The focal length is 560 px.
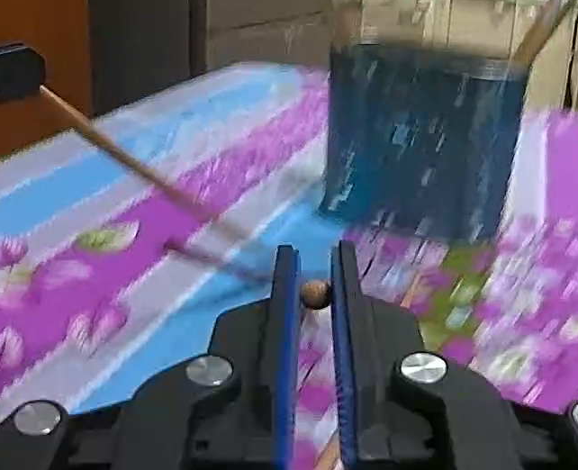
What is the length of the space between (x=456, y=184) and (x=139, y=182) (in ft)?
0.922

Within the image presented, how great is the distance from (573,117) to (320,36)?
819 millimetres

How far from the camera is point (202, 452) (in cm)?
7.4

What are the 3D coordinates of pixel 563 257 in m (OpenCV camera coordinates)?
(0.211, 0.025, 0.394)

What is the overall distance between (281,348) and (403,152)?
320 mm

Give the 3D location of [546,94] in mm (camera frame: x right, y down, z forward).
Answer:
(1496, -771, 2892)

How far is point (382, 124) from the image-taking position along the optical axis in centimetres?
38.8

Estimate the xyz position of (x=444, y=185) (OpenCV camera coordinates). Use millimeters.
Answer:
(112, -34, 389)

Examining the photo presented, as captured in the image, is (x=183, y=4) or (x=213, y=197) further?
(x=183, y=4)

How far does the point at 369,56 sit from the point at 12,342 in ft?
0.992

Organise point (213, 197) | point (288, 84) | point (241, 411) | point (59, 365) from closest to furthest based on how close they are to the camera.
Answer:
1. point (241, 411)
2. point (59, 365)
3. point (213, 197)
4. point (288, 84)

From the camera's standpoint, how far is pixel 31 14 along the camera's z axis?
0.915m

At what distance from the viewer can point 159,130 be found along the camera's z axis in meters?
0.619

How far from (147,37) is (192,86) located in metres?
0.403

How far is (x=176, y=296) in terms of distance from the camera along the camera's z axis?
35.4cm

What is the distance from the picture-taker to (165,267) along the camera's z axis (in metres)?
0.381

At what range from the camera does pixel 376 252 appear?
0.405 meters

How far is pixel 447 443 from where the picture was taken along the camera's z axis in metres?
0.068

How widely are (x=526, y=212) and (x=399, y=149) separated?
153 mm

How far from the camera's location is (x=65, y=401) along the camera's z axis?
0.873 feet

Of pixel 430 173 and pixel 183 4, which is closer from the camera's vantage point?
pixel 430 173

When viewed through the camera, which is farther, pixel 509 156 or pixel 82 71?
pixel 82 71

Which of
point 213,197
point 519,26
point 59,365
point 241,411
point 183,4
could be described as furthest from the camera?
point 519,26
